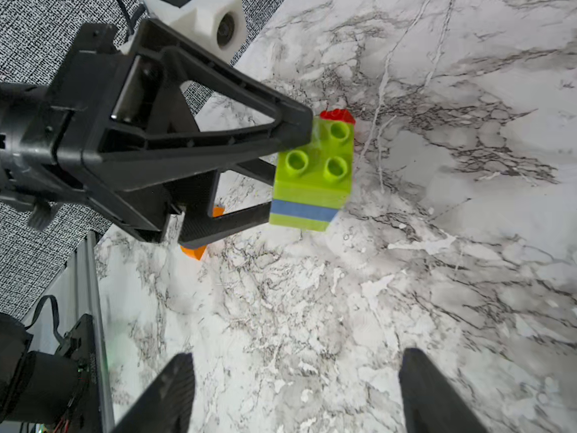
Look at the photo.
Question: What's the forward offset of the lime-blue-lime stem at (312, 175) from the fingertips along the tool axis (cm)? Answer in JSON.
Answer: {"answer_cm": 6.7}

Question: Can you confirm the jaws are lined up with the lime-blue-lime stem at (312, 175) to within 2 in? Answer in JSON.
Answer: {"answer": true}

